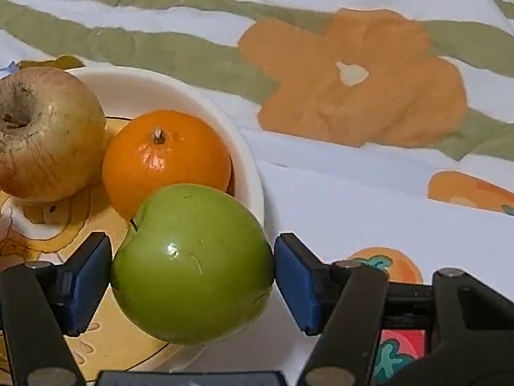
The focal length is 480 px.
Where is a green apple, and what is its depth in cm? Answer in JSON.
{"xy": [194, 262], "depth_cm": 12.0}
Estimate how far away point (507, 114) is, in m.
0.452
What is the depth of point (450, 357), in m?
0.056
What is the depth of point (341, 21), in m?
0.592
